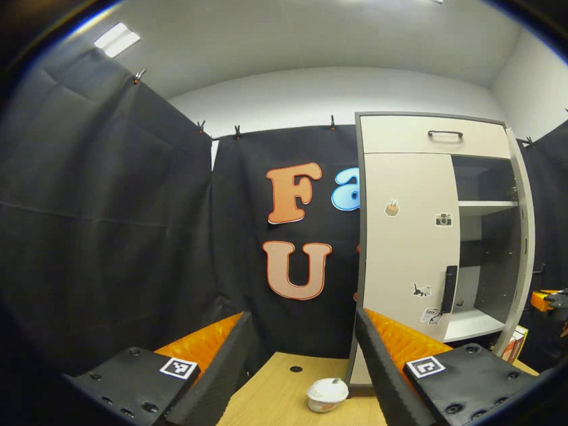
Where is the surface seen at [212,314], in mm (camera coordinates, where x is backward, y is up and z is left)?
(-993, -608, 393)

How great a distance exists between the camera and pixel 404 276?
0.457m

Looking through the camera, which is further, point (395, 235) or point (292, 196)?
point (292, 196)

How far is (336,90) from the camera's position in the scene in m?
1.614

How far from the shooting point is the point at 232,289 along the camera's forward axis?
1101 millimetres

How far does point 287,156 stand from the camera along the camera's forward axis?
46.51 inches

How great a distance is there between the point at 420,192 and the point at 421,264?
0.212 m

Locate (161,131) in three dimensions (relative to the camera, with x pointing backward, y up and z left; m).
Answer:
(-0.787, 0.408, 0.550)

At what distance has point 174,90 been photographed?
7.125 ft

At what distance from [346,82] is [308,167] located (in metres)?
1.281

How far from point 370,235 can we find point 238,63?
247.7 centimetres

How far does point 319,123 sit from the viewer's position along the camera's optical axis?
1195mm

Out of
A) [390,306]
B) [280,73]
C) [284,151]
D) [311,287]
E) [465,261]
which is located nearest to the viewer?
[390,306]

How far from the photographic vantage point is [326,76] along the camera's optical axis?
1.685m

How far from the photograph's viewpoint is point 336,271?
0.976 m

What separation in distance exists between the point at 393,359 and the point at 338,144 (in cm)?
118.8

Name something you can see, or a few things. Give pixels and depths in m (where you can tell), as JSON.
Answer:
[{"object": "wooden tabletop", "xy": [276, 408]}, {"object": "pale shoe cabinet", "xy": [411, 240], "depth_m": 0.467}]

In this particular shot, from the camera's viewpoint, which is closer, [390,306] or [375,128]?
[390,306]
